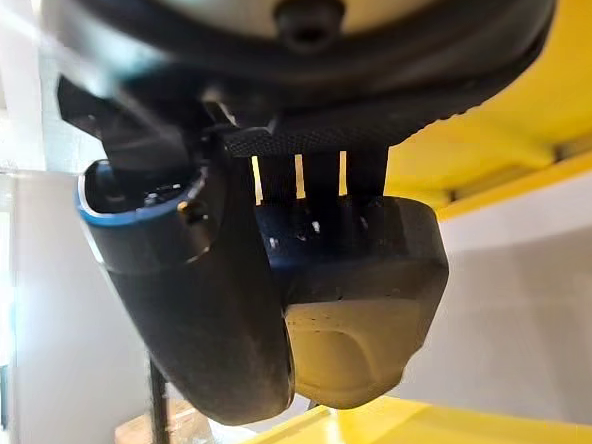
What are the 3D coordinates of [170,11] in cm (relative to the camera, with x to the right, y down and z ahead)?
(-1.7, -2.9, 4.2)

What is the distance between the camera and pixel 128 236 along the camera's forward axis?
0.174ft

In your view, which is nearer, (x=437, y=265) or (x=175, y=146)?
(x=175, y=146)

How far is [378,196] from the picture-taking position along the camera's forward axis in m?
0.11

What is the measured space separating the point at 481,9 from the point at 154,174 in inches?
2.31

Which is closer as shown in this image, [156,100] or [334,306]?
[156,100]

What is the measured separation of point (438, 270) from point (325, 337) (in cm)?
4.3

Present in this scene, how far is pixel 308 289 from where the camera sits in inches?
3.42

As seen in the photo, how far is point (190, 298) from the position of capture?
5.9 cm

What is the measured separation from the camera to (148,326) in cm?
6.3

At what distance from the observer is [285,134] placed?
2.39 inches

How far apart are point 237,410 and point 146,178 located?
0.07 meters

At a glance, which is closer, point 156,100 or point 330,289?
point 156,100

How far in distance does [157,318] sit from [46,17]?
5.4cm

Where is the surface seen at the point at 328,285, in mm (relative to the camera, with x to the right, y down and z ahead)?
(10, 19, 88)

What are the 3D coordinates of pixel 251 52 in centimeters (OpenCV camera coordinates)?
(-0.7, -2.6, 4.7)

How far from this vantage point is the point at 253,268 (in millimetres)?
64

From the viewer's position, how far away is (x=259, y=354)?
0.231ft

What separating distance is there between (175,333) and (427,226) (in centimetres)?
8.5

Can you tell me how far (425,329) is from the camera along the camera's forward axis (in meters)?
0.10

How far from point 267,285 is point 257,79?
42 mm
